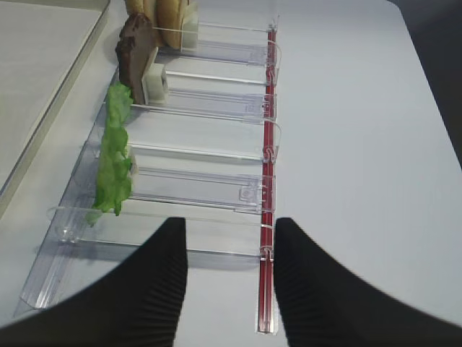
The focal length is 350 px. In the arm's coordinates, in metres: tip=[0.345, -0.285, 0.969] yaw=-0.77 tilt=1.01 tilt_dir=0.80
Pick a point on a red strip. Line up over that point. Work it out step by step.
Red strip: at (268, 144)
Where the gripper would land: (228, 334)
Gap right in the image ≈ 0.042 m
Gap up in the image ≈ 0.185 m
Image right, in the arm's axes = (cos(yaw), sin(yaw)) = (cos(-0.77), sin(-0.77)) = (0.718, -0.696)
Image up, in the arm's axes = (-sin(yaw), cos(yaw)) = (0.696, 0.718)
Move = gap right × image right + gap up × image up = 0.042 × (0.718, -0.696) + 0.185 × (0.696, 0.718) = (0.159, 0.104) m
Goal = tip + move = (0.345, -0.285) + (0.159, 0.104) = (0.504, -0.181) m
Distance to move = √(0.159² + 0.104²) = 0.190 m
Lined up before moving (within 0.02 m)? 0.190 ≥ 0.02, so no
